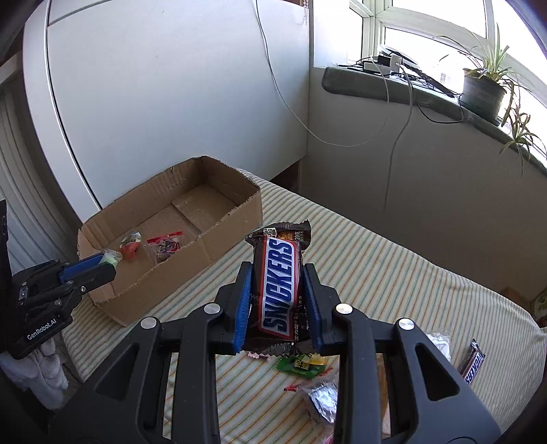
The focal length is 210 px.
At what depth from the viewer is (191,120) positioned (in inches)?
12.87

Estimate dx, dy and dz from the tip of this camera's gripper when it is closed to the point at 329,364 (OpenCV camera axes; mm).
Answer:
(53, 111, 35)

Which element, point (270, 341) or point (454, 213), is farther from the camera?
point (454, 213)

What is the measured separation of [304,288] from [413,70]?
1.021 metres

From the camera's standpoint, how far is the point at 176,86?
270mm

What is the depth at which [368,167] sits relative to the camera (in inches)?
22.37

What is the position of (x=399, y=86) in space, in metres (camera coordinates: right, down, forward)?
(0.307, -0.318, 0.378)

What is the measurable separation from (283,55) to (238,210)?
1.413 ft

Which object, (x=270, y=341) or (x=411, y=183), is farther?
(x=411, y=183)

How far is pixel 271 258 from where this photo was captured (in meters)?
0.109

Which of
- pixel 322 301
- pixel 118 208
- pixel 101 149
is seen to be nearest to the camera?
pixel 322 301

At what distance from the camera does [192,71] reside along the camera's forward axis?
0.275m

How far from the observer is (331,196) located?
2.369 ft

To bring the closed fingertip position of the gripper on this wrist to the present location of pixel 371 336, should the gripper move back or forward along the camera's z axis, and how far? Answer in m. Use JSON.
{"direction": "back", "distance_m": 0.071}

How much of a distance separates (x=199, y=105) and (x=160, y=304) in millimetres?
326

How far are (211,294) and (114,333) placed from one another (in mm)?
145

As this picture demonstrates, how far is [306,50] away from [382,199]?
1.633 feet

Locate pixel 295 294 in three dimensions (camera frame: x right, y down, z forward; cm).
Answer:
(1.0, 3.9, 9.8)

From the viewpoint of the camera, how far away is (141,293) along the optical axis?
178mm

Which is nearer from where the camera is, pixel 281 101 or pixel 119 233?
pixel 119 233

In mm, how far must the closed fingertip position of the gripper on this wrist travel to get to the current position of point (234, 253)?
151

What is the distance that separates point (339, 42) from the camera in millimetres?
532

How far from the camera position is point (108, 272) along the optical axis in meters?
0.137

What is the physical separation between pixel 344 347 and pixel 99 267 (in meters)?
0.186

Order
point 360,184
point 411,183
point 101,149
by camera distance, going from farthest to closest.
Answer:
point 360,184, point 411,183, point 101,149

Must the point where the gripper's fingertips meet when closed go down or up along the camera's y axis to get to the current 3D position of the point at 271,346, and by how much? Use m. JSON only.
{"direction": "down", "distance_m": 0.026}

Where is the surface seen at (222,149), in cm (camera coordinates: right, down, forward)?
(-11.0, -14.0, 41.8)
